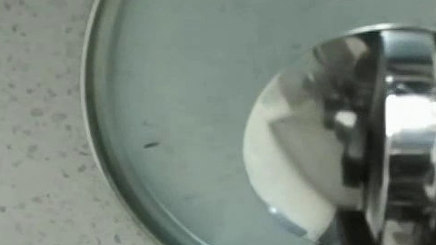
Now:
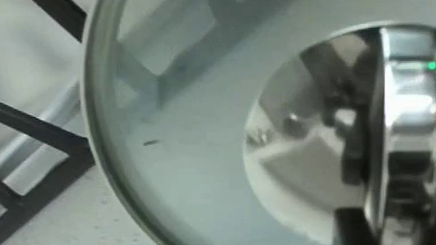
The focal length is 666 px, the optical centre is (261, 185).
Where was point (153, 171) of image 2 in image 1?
moved
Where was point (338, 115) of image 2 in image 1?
moved
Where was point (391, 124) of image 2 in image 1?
moved
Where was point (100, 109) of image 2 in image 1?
moved
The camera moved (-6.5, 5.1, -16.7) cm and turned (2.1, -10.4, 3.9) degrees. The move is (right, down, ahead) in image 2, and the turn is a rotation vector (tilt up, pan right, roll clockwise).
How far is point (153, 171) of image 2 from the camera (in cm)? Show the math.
In image 1: it moved, so can't triangulate
Depth ≈ 20.5 cm
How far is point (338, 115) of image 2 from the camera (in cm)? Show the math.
In image 1: it moved, so can't triangulate
Depth ≈ 19.0 cm
